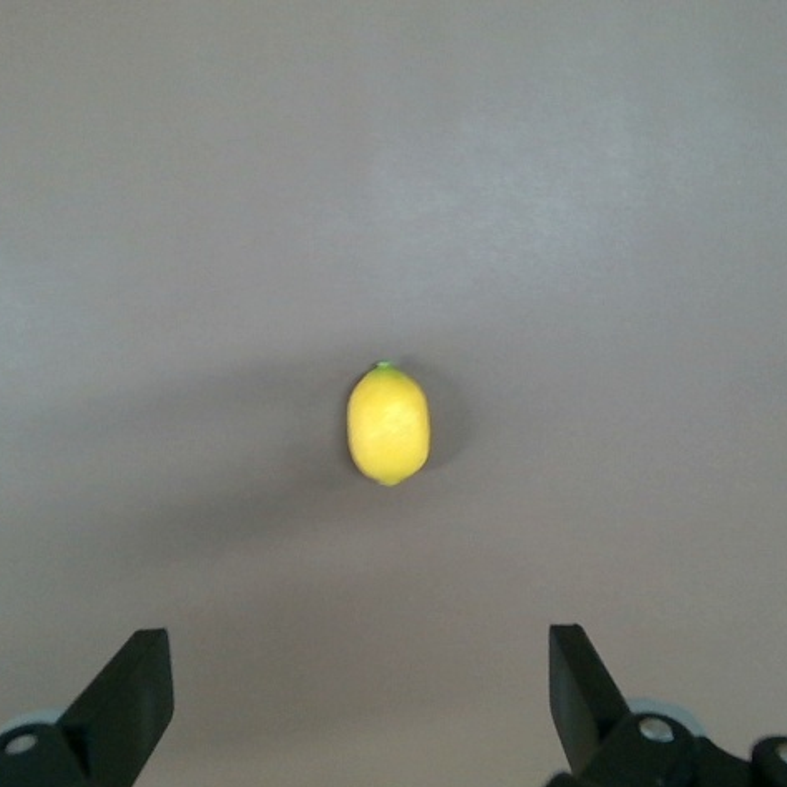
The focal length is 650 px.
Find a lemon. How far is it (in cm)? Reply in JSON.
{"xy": [387, 402], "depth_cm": 47.0}
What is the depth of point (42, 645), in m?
0.560
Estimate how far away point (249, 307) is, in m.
0.504
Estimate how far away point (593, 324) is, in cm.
50.1
